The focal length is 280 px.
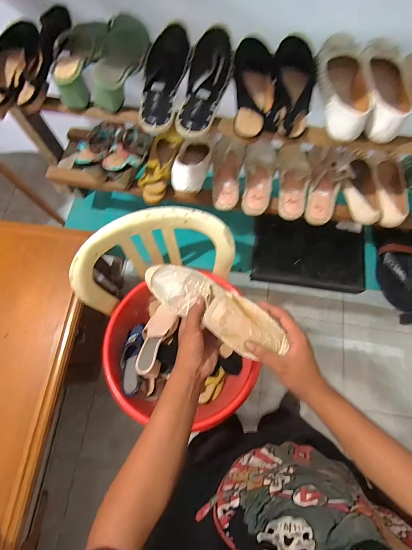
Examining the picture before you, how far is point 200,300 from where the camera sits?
1.611ft

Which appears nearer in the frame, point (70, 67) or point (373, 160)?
point (70, 67)

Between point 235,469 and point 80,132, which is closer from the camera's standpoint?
point 235,469

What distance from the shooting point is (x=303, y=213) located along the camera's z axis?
2.372 feet

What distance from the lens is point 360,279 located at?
90.8 centimetres

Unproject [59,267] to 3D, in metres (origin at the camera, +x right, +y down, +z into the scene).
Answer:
(-0.394, -0.020, 0.748)

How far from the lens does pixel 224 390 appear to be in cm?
88.2

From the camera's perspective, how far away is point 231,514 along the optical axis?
30.0cm

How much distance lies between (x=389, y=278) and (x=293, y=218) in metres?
0.415

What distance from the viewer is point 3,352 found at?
2.271ft

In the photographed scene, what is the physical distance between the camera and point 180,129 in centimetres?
51.9

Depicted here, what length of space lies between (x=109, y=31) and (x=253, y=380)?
87.0 centimetres

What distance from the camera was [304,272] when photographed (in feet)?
3.462

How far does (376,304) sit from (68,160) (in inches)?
59.20

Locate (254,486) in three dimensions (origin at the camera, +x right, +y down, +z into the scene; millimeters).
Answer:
(58, 251, 330)

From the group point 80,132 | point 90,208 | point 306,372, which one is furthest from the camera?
point 90,208

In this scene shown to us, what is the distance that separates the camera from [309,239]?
1031mm

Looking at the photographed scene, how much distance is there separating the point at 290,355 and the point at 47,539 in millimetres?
1464

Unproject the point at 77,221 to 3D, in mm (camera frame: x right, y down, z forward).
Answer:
(-423, -175, 913)

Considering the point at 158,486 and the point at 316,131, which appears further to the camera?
the point at 316,131

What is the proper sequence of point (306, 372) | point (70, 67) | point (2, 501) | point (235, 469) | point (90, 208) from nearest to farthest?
point (235, 469)
point (306, 372)
point (70, 67)
point (2, 501)
point (90, 208)

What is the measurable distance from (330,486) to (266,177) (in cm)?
65.1

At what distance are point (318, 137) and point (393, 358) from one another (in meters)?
1.272
